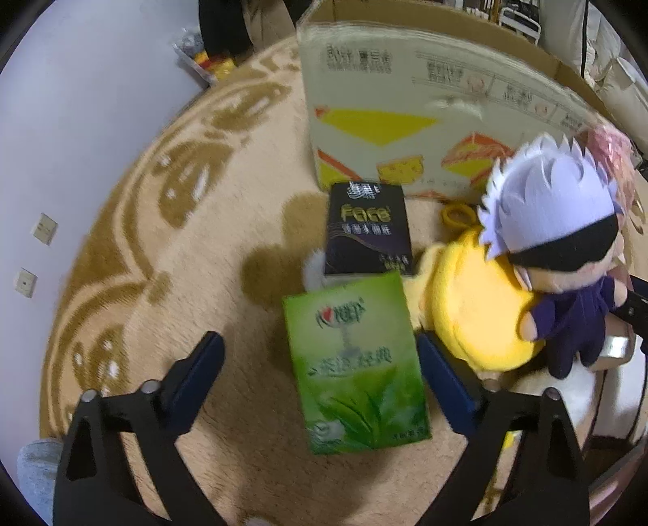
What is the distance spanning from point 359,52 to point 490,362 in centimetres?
14.0

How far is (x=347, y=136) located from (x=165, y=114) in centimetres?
114.6

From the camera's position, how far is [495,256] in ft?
0.321

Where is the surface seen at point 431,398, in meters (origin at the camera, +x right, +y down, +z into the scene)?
(0.059, 0.072, 0.111)

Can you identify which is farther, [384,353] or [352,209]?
[352,209]

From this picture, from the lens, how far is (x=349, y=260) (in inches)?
4.80

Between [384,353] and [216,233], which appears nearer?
[384,353]

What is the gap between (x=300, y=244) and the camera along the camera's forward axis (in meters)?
0.152

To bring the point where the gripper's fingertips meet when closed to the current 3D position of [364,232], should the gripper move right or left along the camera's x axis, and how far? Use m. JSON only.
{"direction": "right", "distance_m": 0.023}

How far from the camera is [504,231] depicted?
89 mm

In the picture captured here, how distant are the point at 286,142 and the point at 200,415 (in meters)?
0.207

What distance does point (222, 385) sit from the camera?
120 mm

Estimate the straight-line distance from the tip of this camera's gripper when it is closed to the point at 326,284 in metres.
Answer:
0.024

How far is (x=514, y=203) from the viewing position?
0.080m

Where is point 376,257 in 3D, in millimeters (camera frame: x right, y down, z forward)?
(27, -3, 121)

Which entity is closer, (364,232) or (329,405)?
(329,405)

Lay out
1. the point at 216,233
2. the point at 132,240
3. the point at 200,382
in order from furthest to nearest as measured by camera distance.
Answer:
the point at 132,240
the point at 216,233
the point at 200,382

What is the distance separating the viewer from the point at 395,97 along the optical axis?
0.087 metres

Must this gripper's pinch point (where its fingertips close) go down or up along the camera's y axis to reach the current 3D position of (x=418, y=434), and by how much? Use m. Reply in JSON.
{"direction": "down", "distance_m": 0.031}

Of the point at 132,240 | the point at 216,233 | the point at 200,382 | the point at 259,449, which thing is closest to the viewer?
the point at 200,382

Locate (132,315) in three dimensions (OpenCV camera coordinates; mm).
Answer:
(-131, 36, 136)

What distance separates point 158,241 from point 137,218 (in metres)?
0.045

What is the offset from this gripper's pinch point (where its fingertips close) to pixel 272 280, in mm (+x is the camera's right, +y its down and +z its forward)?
(-28, -26, 12)

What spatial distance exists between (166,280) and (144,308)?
2.6cm

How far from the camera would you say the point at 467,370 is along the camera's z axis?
0.070 metres

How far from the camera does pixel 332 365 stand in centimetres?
9.1

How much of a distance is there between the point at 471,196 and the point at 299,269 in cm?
13.1
